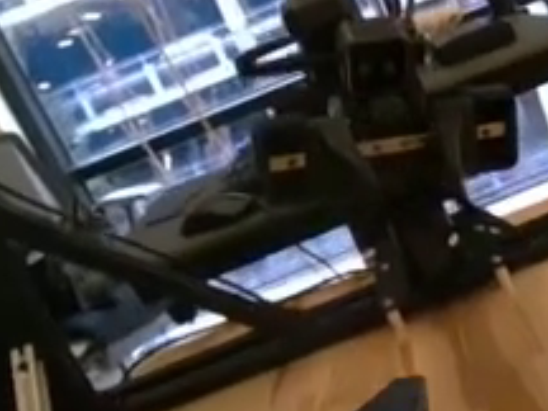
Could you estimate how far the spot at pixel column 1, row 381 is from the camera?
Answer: 87.6 centimeters
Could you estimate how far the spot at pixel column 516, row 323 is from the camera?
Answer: 64.3 centimeters
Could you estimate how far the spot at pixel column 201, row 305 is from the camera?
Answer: 78.1 centimeters
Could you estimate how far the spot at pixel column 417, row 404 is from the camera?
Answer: 9.5 centimeters
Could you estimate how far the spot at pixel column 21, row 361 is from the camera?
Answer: 80.0 centimeters
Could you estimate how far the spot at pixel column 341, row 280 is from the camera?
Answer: 93.2 centimeters
